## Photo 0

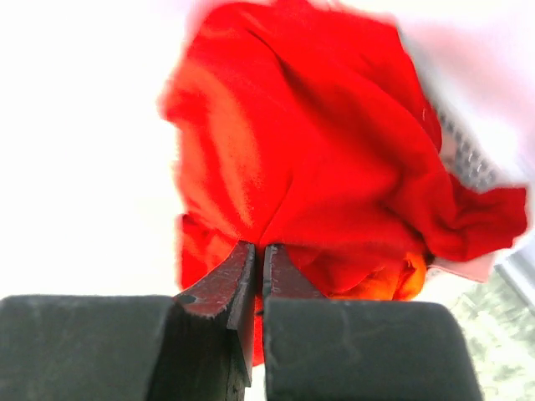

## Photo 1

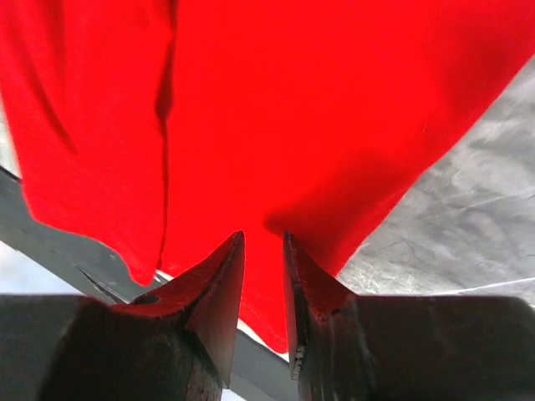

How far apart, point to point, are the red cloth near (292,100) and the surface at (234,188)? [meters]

0.052 metres

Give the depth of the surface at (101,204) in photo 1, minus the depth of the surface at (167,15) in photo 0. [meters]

-0.120 metres

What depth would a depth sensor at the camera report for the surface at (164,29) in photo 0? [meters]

0.333 metres

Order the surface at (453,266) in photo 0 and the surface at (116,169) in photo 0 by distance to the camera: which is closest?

the surface at (453,266) in photo 0

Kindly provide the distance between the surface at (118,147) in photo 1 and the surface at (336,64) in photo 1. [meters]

0.118 metres

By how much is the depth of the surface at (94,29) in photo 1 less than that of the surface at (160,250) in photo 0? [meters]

0.304 metres

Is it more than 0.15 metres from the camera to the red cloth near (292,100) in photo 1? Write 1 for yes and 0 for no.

0

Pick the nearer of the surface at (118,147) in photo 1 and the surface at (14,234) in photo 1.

the surface at (118,147) in photo 1

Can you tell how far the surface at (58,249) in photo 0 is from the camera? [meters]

0.479 metres

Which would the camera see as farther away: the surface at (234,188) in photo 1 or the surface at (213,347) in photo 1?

the surface at (234,188) in photo 1

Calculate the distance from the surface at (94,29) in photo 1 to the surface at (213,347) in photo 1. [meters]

0.127 metres

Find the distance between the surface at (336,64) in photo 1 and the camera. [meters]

0.104 metres

